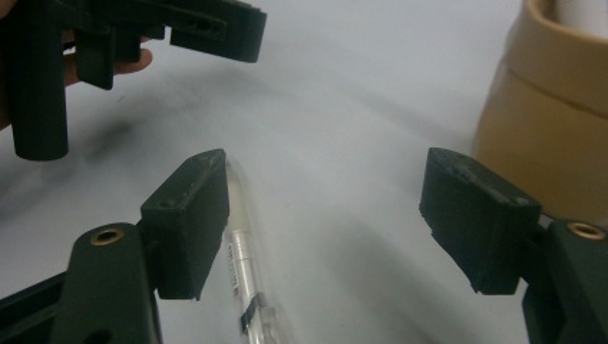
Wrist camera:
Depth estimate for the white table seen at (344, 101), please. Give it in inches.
About 7.8 inches from the camera.

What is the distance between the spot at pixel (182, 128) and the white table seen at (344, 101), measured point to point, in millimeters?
Somewhere around 109 millimeters.

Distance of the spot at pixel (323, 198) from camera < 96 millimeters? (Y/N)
N

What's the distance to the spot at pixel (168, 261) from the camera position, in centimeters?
It's roughly 7.1 centimeters from the lens.

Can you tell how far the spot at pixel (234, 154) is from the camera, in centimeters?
The spot at pixel (234, 154) sits about 18.6 centimeters away.

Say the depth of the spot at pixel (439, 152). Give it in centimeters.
The spot at pixel (439, 152) sits about 9.5 centimeters away.

